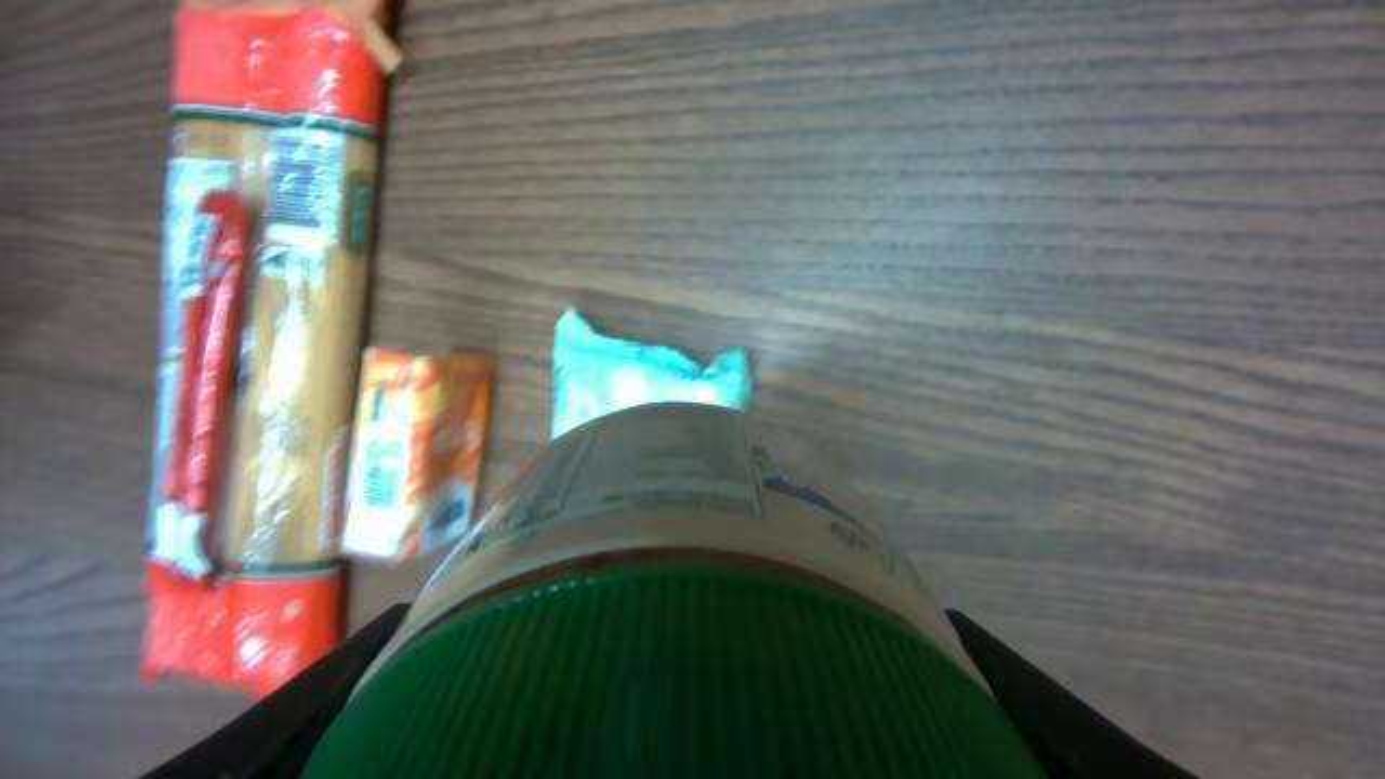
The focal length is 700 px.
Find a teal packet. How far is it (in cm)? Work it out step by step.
Pixel: (617, 375)
Opposite edges: (555, 374), (749, 374)
Apparent size = 749 - 555 = 194 px
Real size ~ 7.2 cm
Distance from the camera = focal length * real size / apparent size = 700 * 7.2 / 194 = 26.0 cm
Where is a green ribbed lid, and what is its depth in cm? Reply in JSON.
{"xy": [632, 671], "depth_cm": 5.7}
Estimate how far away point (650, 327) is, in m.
0.276
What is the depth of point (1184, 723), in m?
0.243
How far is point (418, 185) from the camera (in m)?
0.294
